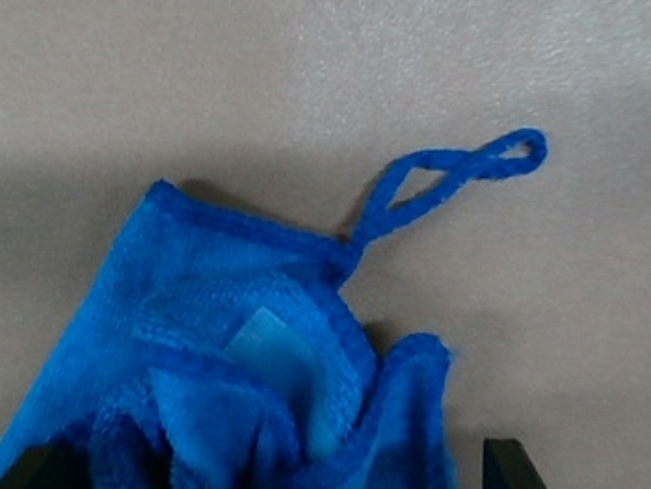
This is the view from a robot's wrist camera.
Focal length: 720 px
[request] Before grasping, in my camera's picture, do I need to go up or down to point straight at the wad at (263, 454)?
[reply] up
